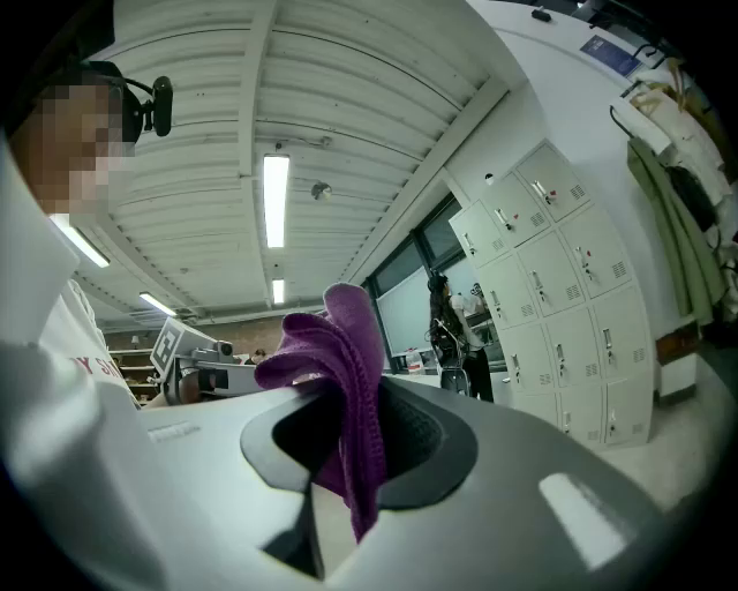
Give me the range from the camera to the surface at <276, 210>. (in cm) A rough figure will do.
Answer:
about 155 cm
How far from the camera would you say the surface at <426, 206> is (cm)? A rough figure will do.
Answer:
about 220 cm
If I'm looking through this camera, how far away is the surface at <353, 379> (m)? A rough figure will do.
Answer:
about 0.10 m
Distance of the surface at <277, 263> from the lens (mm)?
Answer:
about 3043 mm
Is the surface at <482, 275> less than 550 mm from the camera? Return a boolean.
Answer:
false
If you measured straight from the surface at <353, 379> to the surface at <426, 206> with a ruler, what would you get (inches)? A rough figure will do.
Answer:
about 102 in
